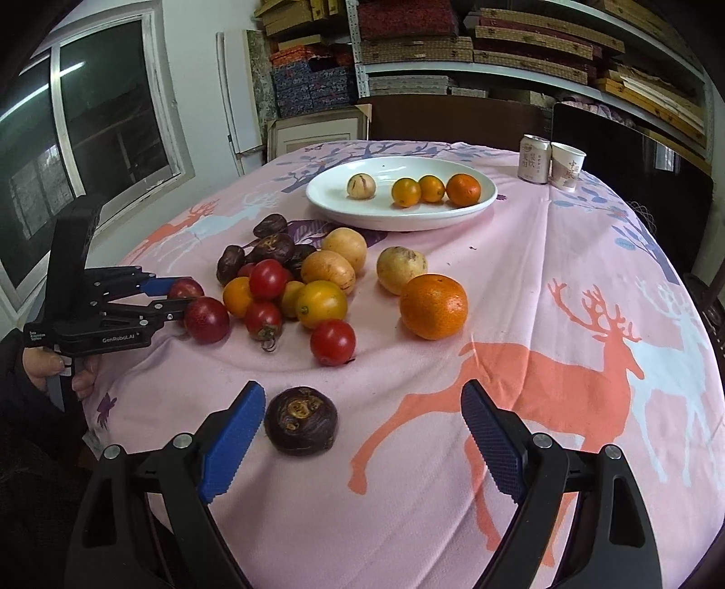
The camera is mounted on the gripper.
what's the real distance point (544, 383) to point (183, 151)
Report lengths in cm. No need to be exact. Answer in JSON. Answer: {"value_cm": 163}
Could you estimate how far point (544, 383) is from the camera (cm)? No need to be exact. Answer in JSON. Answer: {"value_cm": 15}
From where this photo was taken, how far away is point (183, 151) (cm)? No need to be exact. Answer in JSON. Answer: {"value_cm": 105}
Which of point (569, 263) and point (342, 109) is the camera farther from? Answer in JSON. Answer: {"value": "point (342, 109)"}
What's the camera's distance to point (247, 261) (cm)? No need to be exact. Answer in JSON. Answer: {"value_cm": 26}
